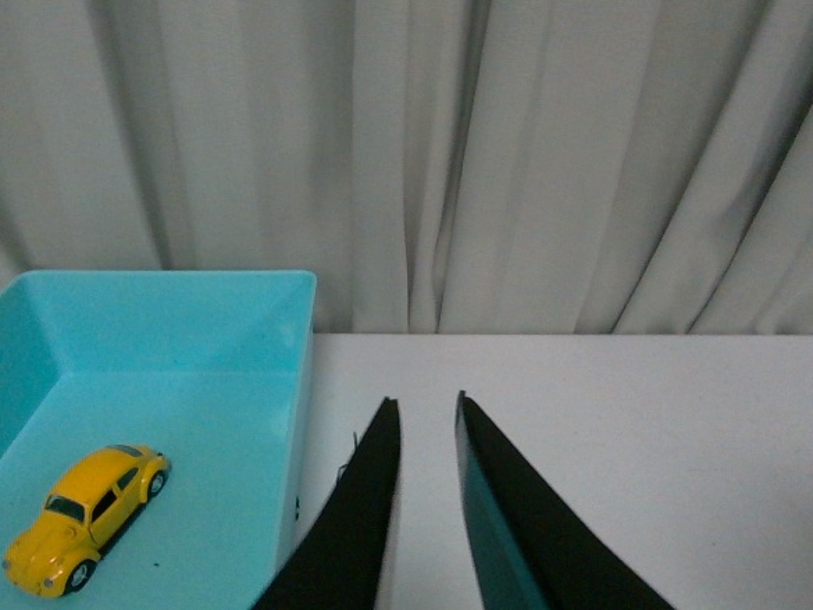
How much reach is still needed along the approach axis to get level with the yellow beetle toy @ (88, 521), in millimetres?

Approx. 134 millimetres

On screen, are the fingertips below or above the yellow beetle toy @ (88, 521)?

Above

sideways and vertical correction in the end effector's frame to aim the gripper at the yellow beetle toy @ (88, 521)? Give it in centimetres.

Left: 17.4 centimetres / down: 21.4 centimetres

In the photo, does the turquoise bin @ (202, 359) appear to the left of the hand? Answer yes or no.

Yes

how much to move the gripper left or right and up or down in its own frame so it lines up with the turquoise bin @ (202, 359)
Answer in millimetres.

Left: 154 millimetres / down: 232 millimetres

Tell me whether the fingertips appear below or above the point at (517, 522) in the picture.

Above

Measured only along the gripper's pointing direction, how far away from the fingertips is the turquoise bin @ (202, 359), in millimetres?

Approx. 314 millimetres

